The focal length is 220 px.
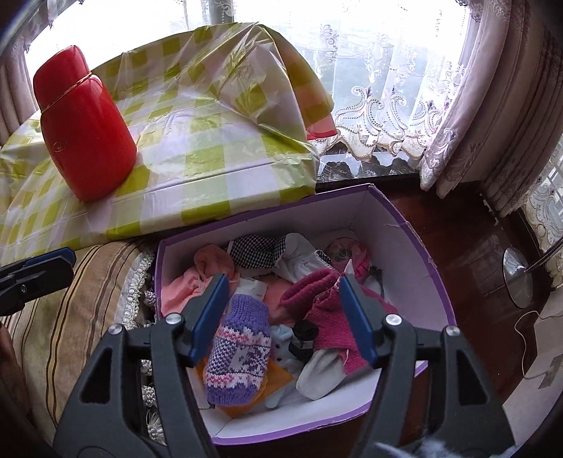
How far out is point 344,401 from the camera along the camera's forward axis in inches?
7.16

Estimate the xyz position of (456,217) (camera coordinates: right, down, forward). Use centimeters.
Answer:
(106.1, -1.2, 102.3)

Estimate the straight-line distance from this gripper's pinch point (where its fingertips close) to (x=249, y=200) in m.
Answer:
0.128

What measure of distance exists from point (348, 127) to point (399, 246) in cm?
75.3

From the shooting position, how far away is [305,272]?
0.278 metres

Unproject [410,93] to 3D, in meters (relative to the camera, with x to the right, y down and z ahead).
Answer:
(0.565, -0.561, 0.727)

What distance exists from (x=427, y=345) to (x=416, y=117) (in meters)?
1.110

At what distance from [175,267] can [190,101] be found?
36.2 centimetres

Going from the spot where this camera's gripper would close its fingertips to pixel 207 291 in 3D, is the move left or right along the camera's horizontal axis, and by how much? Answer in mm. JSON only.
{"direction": "left", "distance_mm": 38}

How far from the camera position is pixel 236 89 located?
1.070 ft

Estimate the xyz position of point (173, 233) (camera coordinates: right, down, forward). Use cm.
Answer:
(-13.7, 1.7, 24.5)

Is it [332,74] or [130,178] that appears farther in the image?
[332,74]

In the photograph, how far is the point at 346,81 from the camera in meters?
0.684

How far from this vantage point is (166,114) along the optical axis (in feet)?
1.224

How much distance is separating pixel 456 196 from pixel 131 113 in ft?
5.606

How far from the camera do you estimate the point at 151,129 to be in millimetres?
340

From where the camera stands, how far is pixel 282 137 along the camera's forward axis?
290mm

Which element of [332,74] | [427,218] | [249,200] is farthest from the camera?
[427,218]

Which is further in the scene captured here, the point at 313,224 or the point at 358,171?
the point at 358,171

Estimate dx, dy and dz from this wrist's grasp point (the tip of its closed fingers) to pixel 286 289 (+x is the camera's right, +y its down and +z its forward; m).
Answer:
(0.002, 0.057, 0.151)

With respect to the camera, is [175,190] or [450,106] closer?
[175,190]

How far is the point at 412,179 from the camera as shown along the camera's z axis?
1.084 meters

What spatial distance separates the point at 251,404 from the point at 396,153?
1.193 metres

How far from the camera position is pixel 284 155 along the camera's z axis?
0.892ft

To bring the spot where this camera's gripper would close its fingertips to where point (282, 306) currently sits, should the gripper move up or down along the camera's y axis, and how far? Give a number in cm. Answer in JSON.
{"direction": "down", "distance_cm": 7.4}

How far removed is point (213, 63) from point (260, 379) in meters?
0.563

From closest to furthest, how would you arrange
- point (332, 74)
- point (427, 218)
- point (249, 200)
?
point (249, 200), point (332, 74), point (427, 218)
